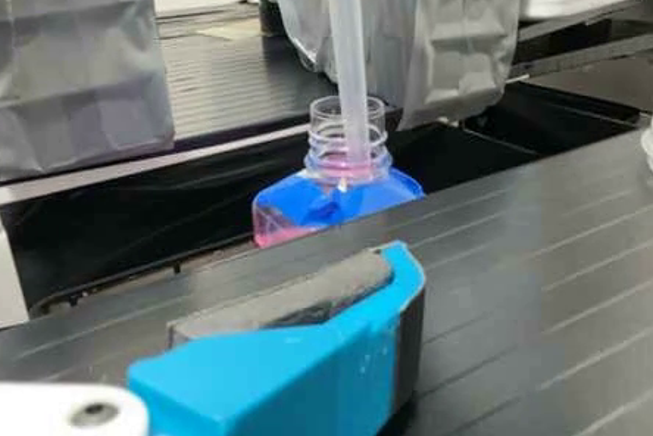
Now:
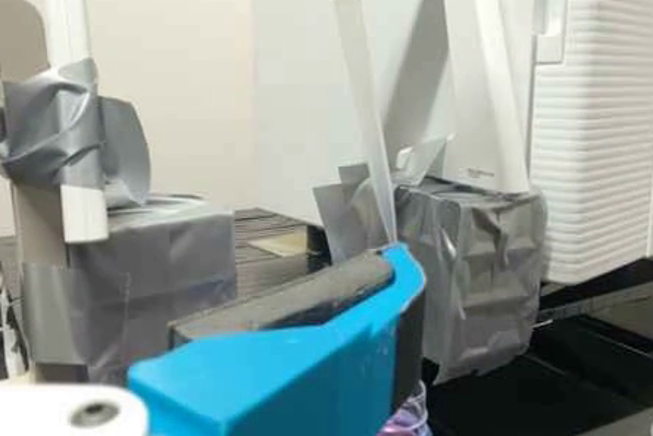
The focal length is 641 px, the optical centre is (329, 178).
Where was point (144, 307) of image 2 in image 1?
[37, 29]
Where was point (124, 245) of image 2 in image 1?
out of view
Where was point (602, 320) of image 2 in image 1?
[572, 92]
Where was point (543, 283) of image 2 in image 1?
[521, 22]
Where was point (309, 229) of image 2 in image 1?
[261, 8]
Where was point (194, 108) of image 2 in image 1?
out of view
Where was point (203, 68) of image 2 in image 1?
out of view
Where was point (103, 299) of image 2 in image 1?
out of view
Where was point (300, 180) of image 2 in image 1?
out of view
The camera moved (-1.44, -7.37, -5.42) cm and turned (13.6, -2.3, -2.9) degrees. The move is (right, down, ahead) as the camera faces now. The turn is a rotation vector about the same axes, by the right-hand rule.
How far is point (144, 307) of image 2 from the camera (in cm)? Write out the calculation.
In image 1: (37, 29)
Lens distortion: small
Without the rotation = (37, 29) rotated by (-13.6, 2.3, 2.9) degrees = (79, 172)
Shift in y = 172 - 307 = -135 px
Pixels from centre = 172 - 178 = -6 px
Depth = (focal length * move down - pixels from centre * move ahead) / shift = (641 * (-7.37) - (-6) * (-5.42)) / (-135) = (-4724.17 - 32.52) / (-135) = -4756.69 / (-135) = 35.2 cm
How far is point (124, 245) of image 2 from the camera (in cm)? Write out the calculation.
In image 1: out of view, so can't triangulate
Estimated depth ≈ 34.9 cm
